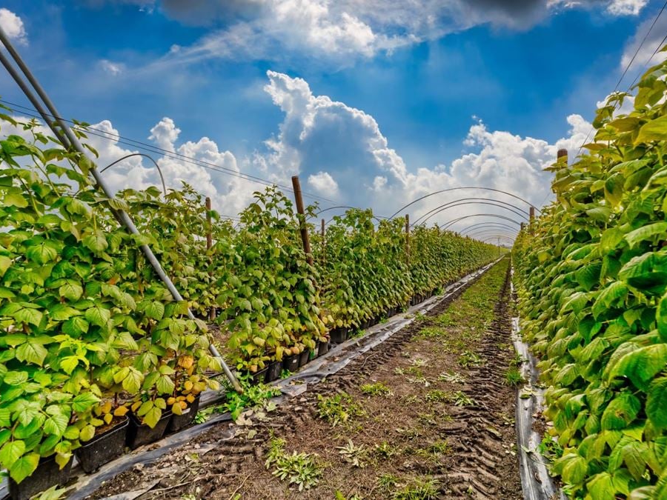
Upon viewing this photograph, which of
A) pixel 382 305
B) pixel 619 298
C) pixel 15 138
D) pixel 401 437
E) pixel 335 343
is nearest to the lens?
pixel 619 298

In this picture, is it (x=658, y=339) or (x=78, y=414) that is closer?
(x=658, y=339)

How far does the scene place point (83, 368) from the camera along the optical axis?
7.02 feet

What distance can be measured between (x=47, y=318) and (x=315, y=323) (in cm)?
277

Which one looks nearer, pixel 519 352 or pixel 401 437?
pixel 401 437

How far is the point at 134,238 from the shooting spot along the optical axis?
7.91ft

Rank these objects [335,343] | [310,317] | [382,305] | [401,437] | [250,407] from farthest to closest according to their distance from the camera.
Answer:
1. [382,305]
2. [335,343]
3. [310,317]
4. [250,407]
5. [401,437]

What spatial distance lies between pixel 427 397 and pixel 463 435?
73cm

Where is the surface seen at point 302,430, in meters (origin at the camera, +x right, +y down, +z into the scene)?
(-0.27, 1.60, 2.84)

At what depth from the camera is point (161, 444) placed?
2.70 m

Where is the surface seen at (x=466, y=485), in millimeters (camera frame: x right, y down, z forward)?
(903, 1592, 2098)

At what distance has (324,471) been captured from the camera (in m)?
2.33

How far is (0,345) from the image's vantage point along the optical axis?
6.21 feet

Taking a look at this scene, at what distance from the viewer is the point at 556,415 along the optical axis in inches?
68.8

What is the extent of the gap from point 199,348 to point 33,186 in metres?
1.64

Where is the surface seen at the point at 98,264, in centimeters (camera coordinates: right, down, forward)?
(-160, 10, 227)

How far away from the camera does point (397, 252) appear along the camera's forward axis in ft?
24.4

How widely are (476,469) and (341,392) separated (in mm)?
1556

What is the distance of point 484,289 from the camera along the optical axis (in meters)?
10.9

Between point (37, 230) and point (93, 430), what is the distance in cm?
136

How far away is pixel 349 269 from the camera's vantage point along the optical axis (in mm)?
5395

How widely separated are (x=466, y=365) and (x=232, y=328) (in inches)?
120

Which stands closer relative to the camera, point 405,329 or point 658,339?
point 658,339
